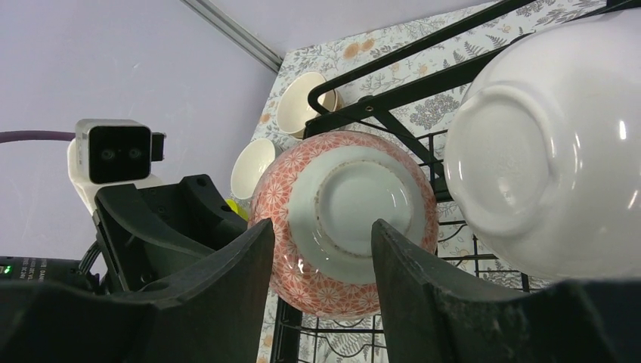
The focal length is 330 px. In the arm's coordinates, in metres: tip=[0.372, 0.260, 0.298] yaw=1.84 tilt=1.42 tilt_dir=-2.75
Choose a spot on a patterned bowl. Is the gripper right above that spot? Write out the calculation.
Patterned bowl: pixel (343, 181)
Where the gripper would land: (321, 225)
Error right in the image ≈ 0.012 m
Error up in the image ≈ 0.020 m
Image right, in the arm's axes = (cos(yaw), sin(yaw)) = (cos(1.84), sin(1.84)) = (-0.266, 0.964)
Image up, in the arm's axes = (-sin(yaw), cos(yaw)) = (-0.964, -0.266)
Move = error right × image right + error up × image up = 0.012 × (-0.266, 0.964) + 0.020 × (-0.964, -0.266) = (-0.022, 0.006) m
New position = tip + move = (0.372, 0.260) + (-0.022, 0.006) = (0.350, 0.266) m
Length of the move = √((-0.022)² + 0.006²) = 0.023 m
Lined up (within 0.02 m)? 0.023 ≥ 0.02, so no
